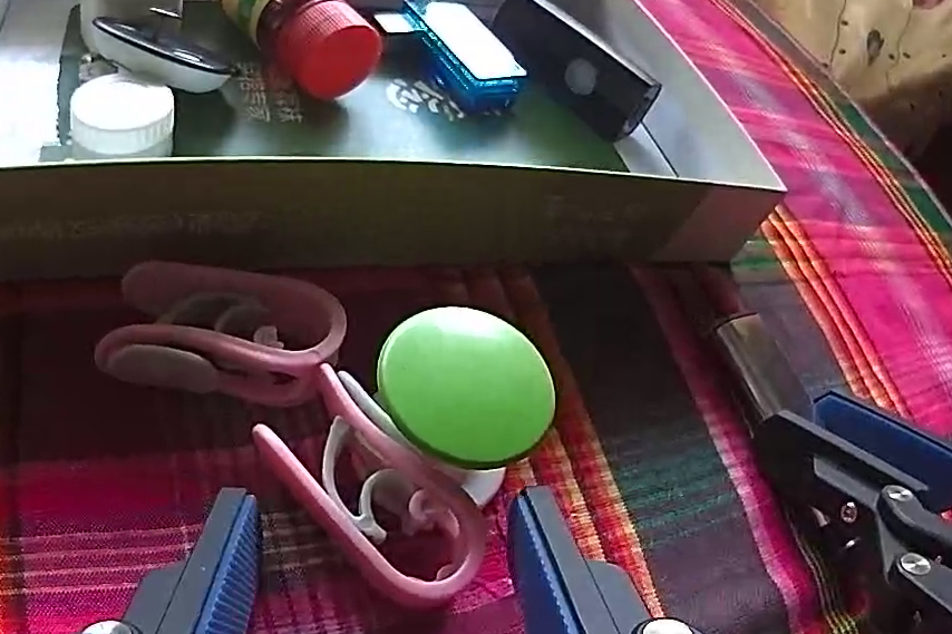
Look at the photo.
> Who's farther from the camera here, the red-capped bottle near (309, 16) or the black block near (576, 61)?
The black block.
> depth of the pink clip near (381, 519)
0.123 m.
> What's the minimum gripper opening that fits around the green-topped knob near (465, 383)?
0.033 m.
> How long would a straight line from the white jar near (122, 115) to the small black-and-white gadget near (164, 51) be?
0.026 m.
